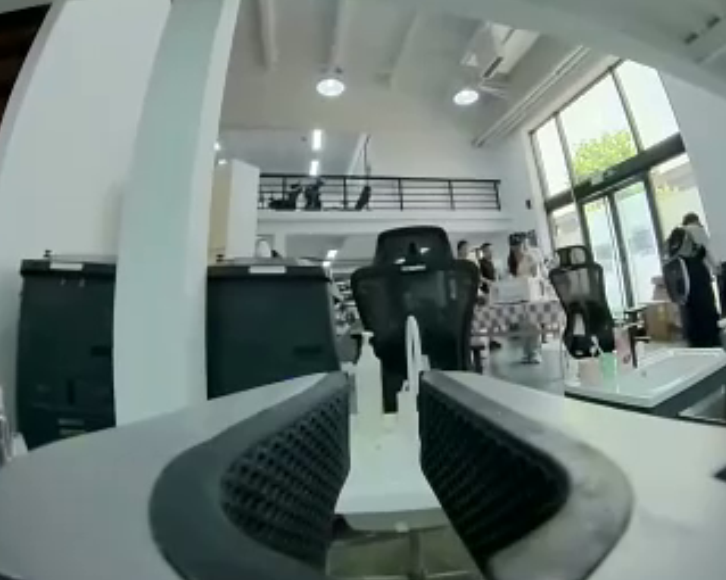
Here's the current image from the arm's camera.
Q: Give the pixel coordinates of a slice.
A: I can't see the slice here.
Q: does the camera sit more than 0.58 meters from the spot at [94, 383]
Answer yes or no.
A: Yes
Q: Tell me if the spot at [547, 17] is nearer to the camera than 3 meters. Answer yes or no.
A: Yes
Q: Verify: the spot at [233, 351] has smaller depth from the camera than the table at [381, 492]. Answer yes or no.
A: No
